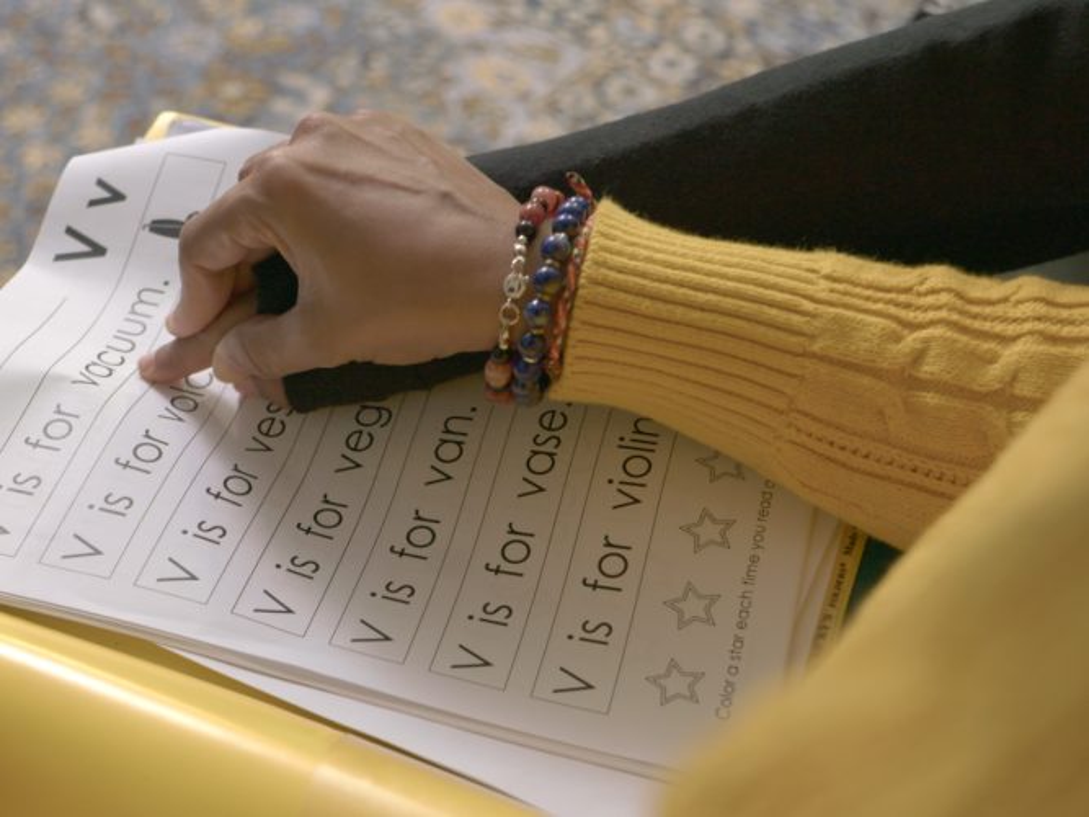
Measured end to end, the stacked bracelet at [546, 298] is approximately 0.070 m.
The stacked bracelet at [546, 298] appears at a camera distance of 0.520 m.
